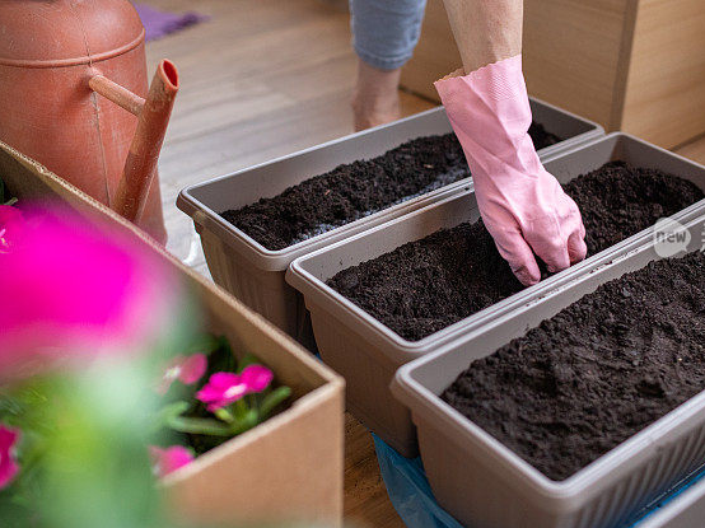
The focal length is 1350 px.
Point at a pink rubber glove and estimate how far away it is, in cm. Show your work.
Pixel: (510, 169)
Edge pixels: (472, 73), (551, 271)
Span in the image = sqrt((551 - 472)^2 + (271 - 73)^2) = 213 px
Physical span: about 20.4 cm
Depth = focal length * physical span / span in the image = 1350 * 20.4 / 213 = 129.3 cm
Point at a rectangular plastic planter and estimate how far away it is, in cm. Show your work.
Pixel: (391, 350)
Edge pixels: (322, 354), (677, 155)
Span in the image = sqrt((677 - 322)^2 + (354 - 155)^2) = 407 px
Physical span: about 37.6 cm
Depth = focal length * physical span / span in the image = 1350 * 37.6 / 407 = 124.7 cm
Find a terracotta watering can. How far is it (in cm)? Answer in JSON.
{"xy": [65, 80], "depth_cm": 129.8}
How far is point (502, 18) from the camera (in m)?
1.26
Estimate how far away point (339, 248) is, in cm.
129.5
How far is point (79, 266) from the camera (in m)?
1.14
